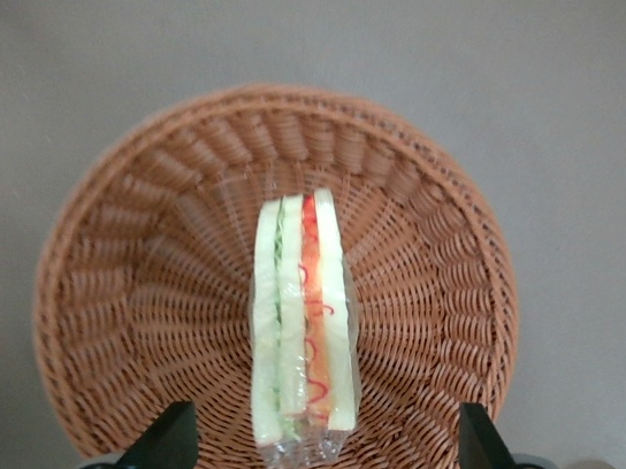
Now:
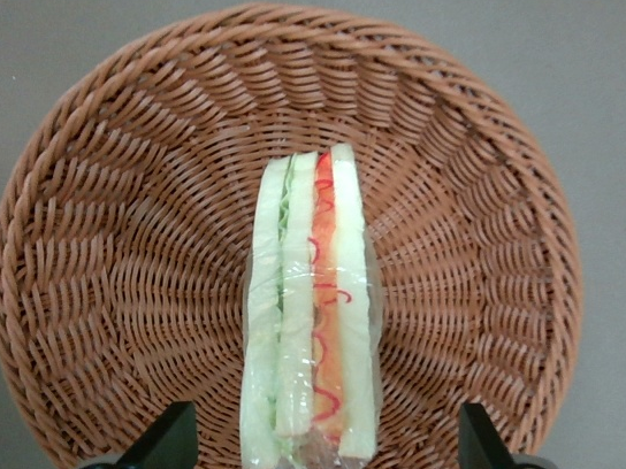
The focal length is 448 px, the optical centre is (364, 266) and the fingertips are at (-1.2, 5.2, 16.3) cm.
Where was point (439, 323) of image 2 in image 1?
[407, 332]
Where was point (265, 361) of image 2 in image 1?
[269, 360]
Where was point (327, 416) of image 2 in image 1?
[318, 399]
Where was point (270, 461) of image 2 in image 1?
[277, 434]
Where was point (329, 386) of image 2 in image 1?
[319, 377]
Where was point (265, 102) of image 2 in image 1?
[259, 157]
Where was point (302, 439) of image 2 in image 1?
[300, 416]
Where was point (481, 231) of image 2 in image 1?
[438, 255]
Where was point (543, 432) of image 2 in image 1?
[493, 417]
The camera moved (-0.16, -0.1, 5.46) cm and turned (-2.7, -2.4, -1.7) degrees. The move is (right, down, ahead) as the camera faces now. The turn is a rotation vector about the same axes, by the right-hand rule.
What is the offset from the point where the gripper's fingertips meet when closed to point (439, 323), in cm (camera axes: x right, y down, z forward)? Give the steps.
Same point in image 1: (407, 332)
Lens distortion: small
With the camera's turn undone = (407, 332) rotated by (2.7, 2.4, 1.7) degrees = (424, 312)
Shift in x = 424 - 439 = -15 px
Pixels from centre = 424 - 364 = 60 px
Depth = (focal length * move right - pixels from centre * move ahead) / shift = (448 * (-0.16) - 60 * 5.46) / (-15) = (-71.68 - 327.6) / (-15) = -399.28 / (-15) = 26.6 cm
Right of the camera = (x - centre x) * depth / focal length = (439 - 364) * 26.6 / 448 = 4.5 cm
Down from the camera = (y - centre y) * depth / focal length = (323 - 266) * 26.6 / 448 = 3.4 cm
From the fingertips = (right, down, depth) - fingertips = (4.5, 3.4, 26.6) - (-1.2, 5.2, 16.3) = (5.7, -1.8, 10.3) cm
Would closing now pinch that exact spot? no
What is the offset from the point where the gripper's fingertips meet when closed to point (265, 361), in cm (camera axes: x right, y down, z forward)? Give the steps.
Same point in image 1: (269, 360)
Lens distortion: small
With the camera's turn undone = (269, 360) rotated by (2.7, 2.4, 1.7) degrees = (287, 335)
Shift in y = 335 - 361 = -26 px
Pixels from centre = 335 - 266 = 69 px
Depth = (focal length * move down - pixels from centre * move ahead) / shift = (448 * (-0.1) - 69 * 5.46) / (-26) = (-44.8 - 376.74) / (-26) = -421.54 / (-26) = 16.2 cm
Right of the camera = (x - centre x) * depth / focal length = (265 - 364) * 16.2 / 448 = -3.6 cm
Down from the camera = (y - centre y) * depth / focal length = (361 - 266) * 16.2 / 448 = 3.4 cm
From the fingertips = (right, down, depth) - fingertips = (-3.6, 3.4, 16.2) - (-1.2, 5.2, 16.3) = (-2.4, -1.8, -0.1) cm
Would closing now pinch that exact spot? no
